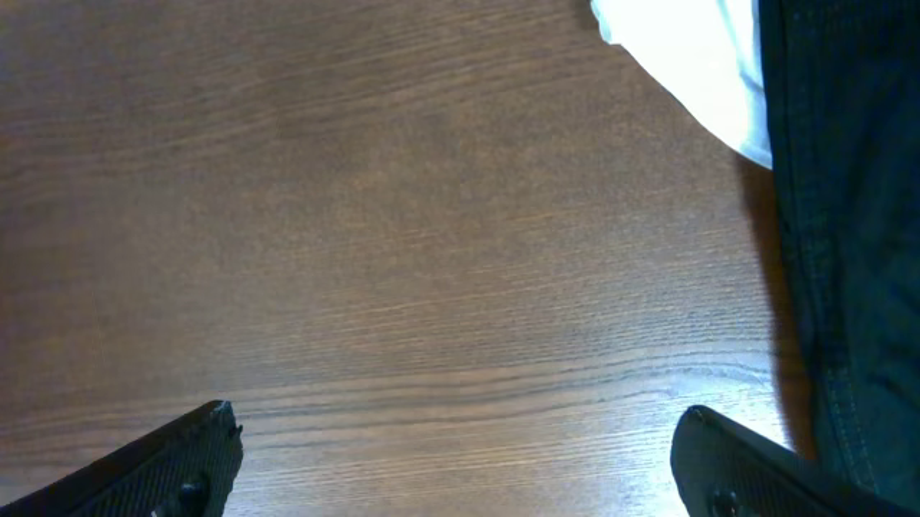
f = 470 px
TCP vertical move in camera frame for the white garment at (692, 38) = up
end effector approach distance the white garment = 0.181 m
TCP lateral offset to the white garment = 0.115 m right
